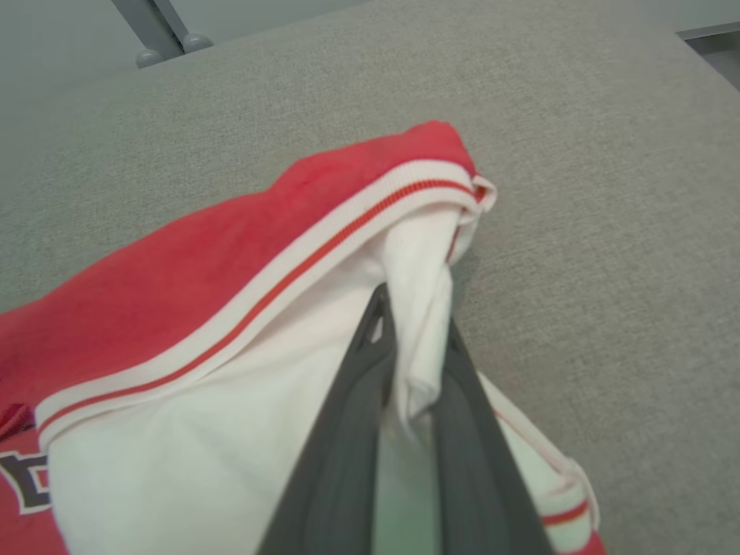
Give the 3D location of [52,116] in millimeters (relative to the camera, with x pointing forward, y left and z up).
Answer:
(285, 228, 116)

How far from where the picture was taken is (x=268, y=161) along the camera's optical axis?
8.26 inches

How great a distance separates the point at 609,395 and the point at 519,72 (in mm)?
182

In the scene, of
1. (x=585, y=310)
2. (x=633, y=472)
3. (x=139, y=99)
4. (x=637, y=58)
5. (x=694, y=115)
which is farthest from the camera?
(x=139, y=99)

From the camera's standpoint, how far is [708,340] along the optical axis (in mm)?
131

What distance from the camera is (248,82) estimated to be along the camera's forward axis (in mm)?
252

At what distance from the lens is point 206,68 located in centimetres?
27.4

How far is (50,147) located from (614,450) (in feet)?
1.17

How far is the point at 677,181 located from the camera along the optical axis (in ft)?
0.53

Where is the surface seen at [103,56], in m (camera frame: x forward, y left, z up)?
(0.536, 0.363, 0.302)

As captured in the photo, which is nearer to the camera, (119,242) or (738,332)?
(738,332)

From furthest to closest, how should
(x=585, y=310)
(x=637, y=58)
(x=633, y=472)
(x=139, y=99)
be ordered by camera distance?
(x=139, y=99), (x=637, y=58), (x=585, y=310), (x=633, y=472)

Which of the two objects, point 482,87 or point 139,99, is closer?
point 482,87

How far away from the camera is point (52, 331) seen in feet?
0.59

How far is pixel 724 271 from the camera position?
0.462 ft

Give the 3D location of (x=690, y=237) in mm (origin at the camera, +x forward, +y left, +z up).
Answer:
(149, -140, 17)

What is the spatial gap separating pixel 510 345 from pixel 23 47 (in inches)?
27.66

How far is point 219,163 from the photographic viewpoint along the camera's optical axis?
0.22m

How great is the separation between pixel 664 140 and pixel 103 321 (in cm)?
27.9

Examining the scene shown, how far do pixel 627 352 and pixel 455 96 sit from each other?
15.9 centimetres

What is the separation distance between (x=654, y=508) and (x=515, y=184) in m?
0.14

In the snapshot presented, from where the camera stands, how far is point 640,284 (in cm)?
14.5

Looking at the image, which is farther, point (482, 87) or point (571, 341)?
point (482, 87)
